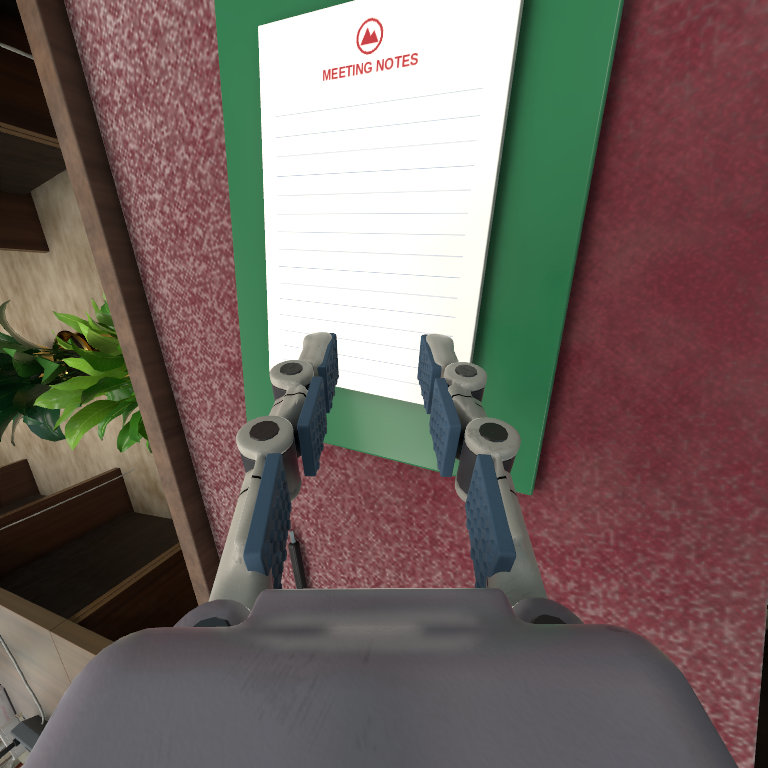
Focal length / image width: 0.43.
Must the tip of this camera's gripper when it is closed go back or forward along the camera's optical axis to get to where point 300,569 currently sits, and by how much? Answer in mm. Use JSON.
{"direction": "forward", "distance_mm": 183}

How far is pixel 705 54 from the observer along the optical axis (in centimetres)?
14.6

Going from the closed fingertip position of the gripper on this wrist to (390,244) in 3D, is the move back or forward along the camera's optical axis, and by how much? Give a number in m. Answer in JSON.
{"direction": "forward", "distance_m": 0.063}

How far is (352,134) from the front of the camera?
7.75 inches

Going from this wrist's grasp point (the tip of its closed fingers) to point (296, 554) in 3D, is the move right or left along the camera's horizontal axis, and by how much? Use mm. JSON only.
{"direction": "left", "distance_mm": 77}

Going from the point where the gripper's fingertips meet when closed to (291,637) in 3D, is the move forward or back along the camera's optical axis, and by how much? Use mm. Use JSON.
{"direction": "back", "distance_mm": 95}

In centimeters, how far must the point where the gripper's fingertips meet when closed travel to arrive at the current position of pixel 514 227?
11.4

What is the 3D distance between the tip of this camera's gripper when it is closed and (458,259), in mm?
92

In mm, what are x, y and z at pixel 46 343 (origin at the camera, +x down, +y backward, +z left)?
(-232, -2005, 1931)

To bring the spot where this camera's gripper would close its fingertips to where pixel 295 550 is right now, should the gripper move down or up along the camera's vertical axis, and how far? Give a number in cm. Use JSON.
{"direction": "down", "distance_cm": 15.3}

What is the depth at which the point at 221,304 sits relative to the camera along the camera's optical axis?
29.2 cm

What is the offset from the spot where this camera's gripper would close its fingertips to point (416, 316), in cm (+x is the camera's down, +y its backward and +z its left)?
(-3.8, -6.7, -2.1)

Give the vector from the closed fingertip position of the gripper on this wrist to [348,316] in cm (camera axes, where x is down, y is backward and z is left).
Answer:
(-4.1, -8.6, 2.1)

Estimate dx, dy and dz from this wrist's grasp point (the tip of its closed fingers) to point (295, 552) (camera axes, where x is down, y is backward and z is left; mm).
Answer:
(155, -178, 78)

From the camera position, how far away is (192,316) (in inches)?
12.18

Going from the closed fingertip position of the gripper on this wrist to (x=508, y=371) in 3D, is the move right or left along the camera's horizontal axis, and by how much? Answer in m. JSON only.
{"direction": "right", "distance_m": 0.074}

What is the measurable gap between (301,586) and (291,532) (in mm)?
55

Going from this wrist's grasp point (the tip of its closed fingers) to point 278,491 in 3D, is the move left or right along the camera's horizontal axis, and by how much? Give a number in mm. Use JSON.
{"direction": "left", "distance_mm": 23}
